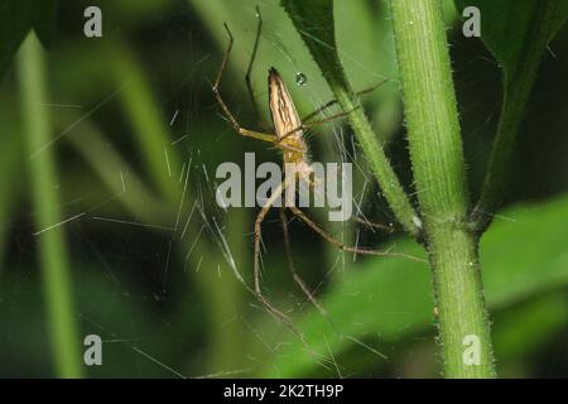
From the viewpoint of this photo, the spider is 5.2 inches away.
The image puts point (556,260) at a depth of 6.0 inches.
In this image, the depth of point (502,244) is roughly 6.3 inches.
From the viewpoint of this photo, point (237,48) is 5.7 inches away.
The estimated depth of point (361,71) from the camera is 5.7 inches.
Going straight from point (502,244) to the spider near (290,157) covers 1.4 inches.
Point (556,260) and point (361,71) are 1.1 inches apart.
